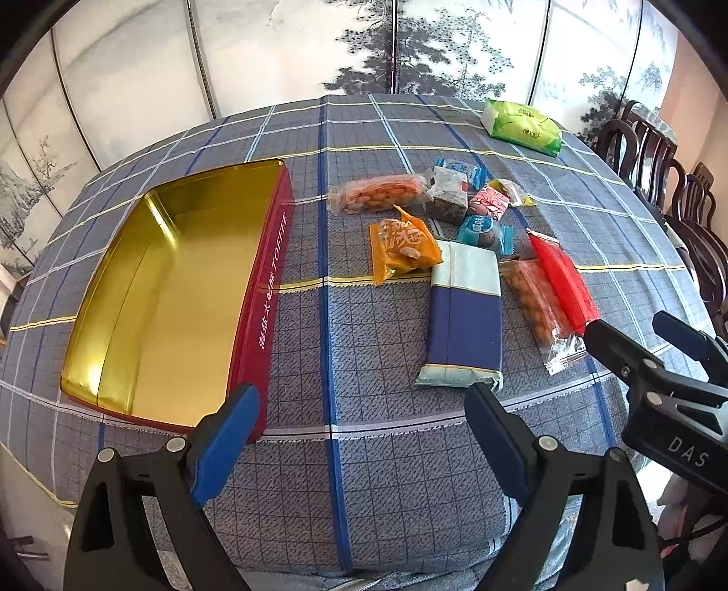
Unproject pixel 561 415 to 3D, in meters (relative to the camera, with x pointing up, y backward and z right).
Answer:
(-0.077, -0.154, 0.144)

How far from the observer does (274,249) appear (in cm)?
19.7

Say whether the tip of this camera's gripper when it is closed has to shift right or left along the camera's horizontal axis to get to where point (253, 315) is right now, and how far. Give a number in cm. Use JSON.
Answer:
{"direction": "left", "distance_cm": 6.3}

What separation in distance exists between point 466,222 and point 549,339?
124 mm

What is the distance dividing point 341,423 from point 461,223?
201mm

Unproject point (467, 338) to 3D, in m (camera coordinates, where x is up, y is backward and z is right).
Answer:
(-0.019, -0.172, 0.068)

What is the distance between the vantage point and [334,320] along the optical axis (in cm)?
19.6

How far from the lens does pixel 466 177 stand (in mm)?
251

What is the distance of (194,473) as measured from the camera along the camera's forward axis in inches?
2.26

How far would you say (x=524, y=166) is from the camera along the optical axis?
323 millimetres

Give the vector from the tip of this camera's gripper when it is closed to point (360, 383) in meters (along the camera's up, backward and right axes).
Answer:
(-0.013, -0.043, -0.001)

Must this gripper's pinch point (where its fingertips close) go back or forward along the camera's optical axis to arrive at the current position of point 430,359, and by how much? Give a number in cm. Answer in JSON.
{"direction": "forward", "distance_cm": 3.7}

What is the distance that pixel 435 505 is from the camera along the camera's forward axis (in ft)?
0.431

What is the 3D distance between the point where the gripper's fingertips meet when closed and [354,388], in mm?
44

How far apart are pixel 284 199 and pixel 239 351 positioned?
150mm

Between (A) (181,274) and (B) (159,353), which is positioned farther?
(A) (181,274)

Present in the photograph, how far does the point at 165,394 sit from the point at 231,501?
0.094m

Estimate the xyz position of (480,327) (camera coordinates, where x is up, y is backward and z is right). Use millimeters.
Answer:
(-12, -176, 79)

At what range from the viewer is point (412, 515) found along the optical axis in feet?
0.423

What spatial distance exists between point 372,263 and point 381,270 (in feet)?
0.060

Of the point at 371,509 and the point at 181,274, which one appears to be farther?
the point at 181,274

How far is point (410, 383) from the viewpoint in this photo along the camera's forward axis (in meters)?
0.173

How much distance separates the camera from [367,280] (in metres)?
0.215

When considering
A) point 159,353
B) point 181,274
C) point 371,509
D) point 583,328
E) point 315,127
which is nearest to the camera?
point 371,509

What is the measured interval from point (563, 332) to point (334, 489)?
187 mm

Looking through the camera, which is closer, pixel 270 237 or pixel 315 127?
pixel 270 237

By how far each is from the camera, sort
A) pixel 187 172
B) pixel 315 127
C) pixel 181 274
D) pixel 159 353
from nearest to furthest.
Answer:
pixel 159 353, pixel 181 274, pixel 187 172, pixel 315 127
